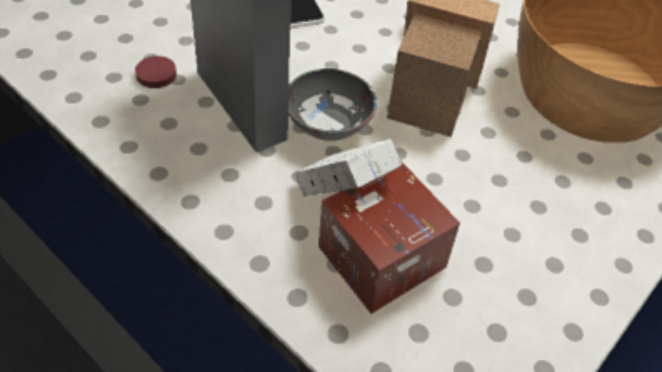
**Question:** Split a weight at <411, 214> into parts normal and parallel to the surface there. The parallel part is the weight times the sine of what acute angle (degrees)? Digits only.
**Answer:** 0

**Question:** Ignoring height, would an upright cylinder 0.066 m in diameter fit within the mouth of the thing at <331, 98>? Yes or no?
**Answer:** Yes

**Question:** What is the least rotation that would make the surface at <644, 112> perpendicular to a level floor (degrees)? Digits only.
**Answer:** 9

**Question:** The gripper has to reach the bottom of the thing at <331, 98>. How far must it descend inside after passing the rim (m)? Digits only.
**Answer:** 0.040

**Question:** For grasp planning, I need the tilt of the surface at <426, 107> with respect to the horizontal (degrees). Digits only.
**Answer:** 90

